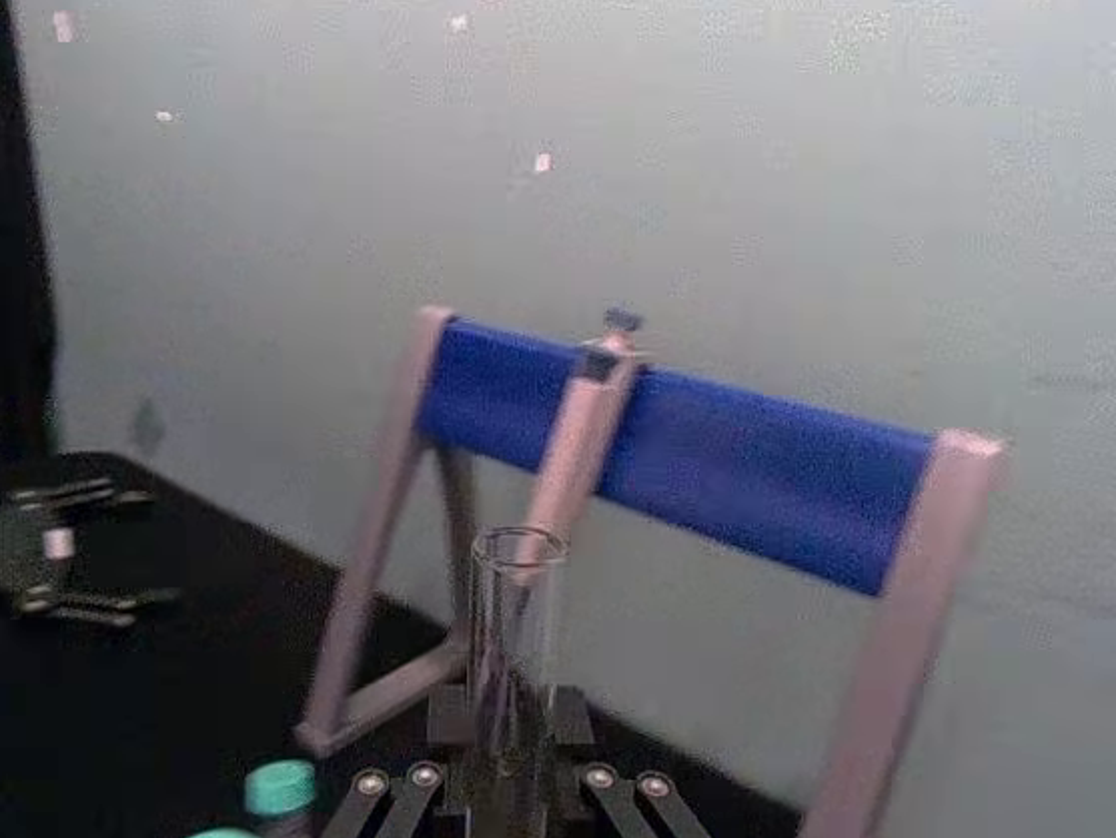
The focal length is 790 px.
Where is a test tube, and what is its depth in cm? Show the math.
Pixel: (525, 610)
Edges: (468, 696), (554, 701)
Span in the image = sqrt((554 - 468)^2 + (701 - 696)^2) = 86 px
Actual span: about 1.5 cm
Distance from the camera = focal length * actual span / span in the image = 790 * 1.5 / 86 = 13.8 cm
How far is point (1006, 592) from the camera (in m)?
0.40
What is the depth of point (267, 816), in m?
0.29
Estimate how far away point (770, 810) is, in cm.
48.7
